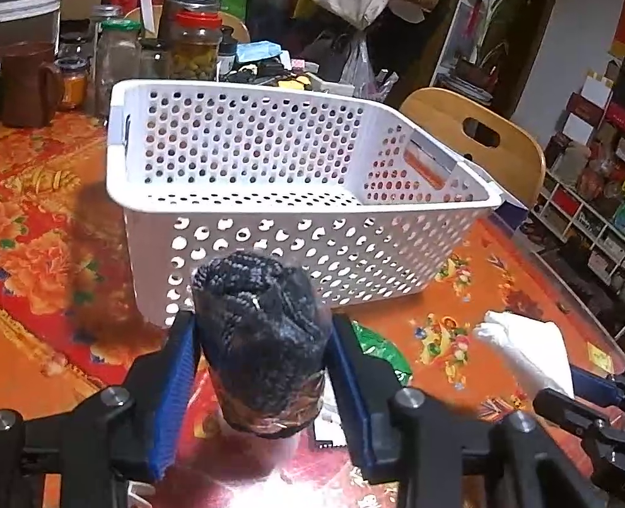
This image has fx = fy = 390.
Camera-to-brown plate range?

I don't see the brown plate anywhere in the frame.

